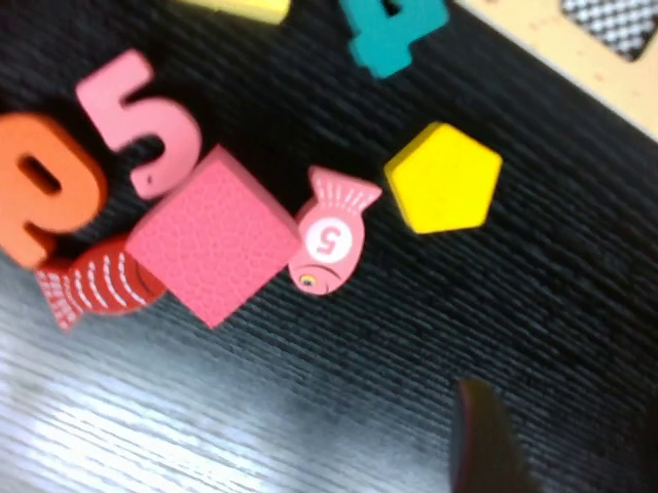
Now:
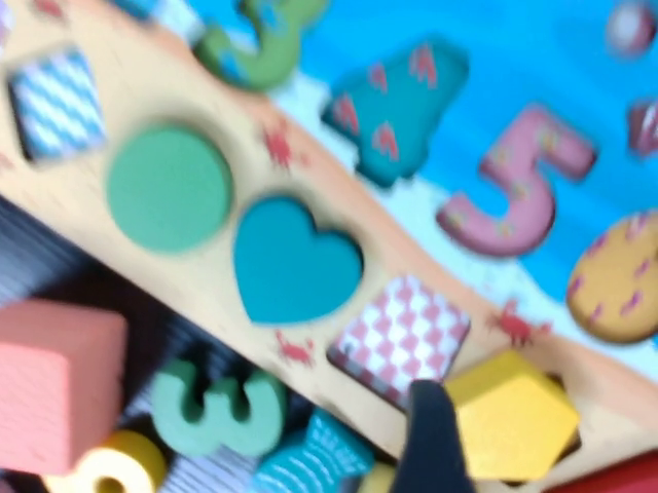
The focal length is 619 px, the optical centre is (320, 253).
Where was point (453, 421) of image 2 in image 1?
on the gripper
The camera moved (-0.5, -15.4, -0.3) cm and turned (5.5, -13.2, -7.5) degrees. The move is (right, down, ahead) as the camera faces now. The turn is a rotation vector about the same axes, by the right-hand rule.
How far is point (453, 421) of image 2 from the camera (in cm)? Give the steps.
Same point in image 1: it moves with the camera, so can't triangulate
Depth by eye ≈ 9.5 cm
